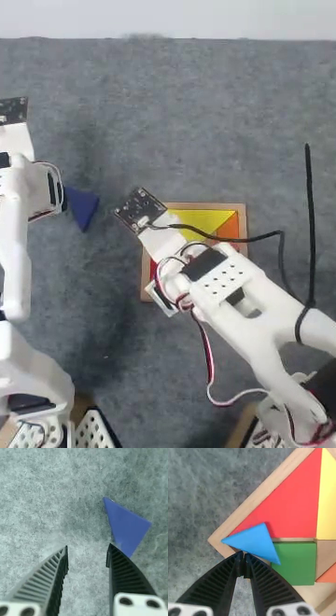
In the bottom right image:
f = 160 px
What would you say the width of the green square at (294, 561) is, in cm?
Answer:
around 3.6 cm
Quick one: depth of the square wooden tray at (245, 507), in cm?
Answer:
around 12.2 cm
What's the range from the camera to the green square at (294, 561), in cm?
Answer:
around 12.7 cm
